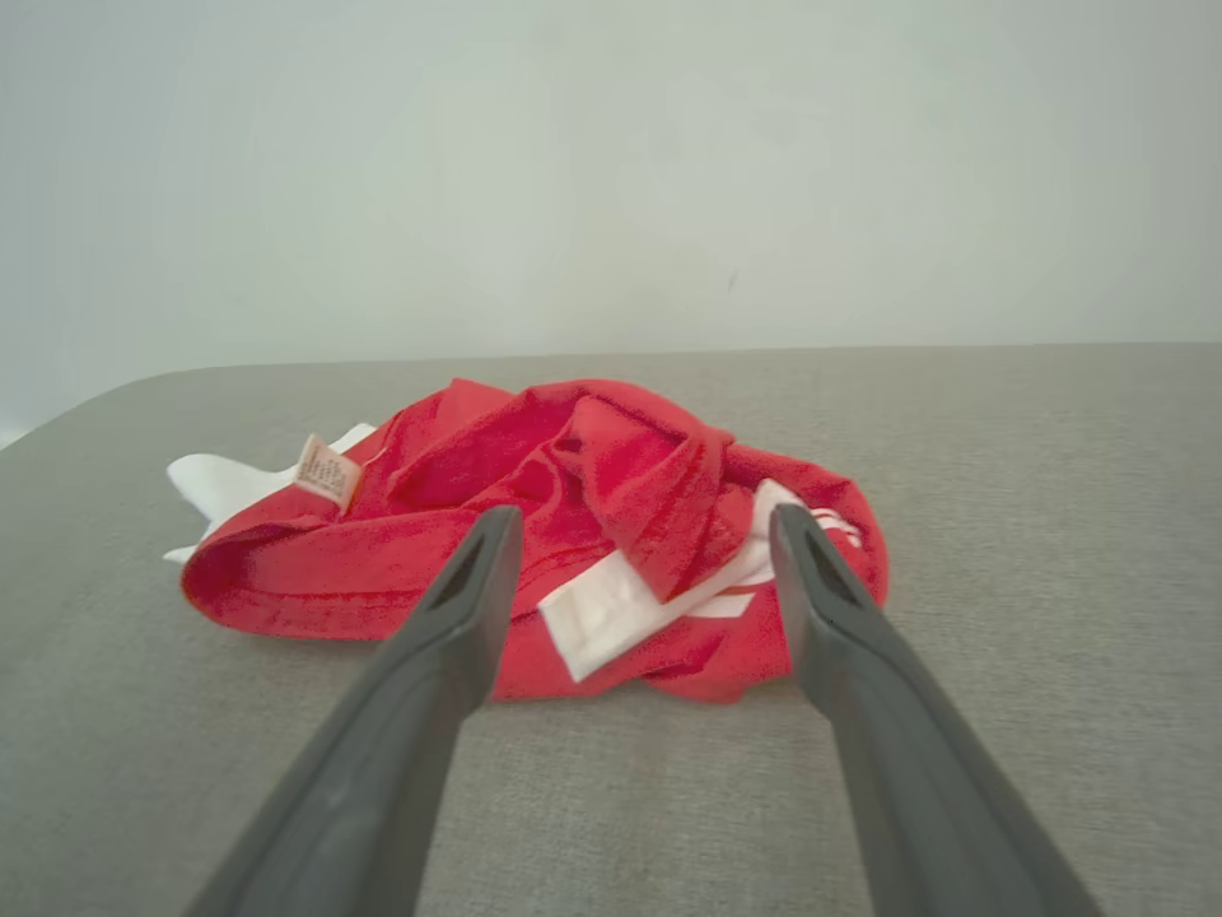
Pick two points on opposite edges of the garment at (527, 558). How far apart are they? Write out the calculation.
Real span ≈ 11.7 cm
Edge pixels: (526, 698), (530, 388)
Span in pixels = √((530 - 526)² + (698 - 388)²) = 310 px
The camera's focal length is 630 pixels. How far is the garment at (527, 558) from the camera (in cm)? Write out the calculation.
Depth = focal length · real span / span in pixels = 630 · 11.7 / 310 = 23.8 cm
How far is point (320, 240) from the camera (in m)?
0.63
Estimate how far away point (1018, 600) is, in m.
0.23
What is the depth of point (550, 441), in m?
0.24
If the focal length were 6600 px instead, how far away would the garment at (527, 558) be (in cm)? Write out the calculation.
Depth = focal length · real span / span in pixels = 6600 · 11.7 / 310 = 249.1 cm
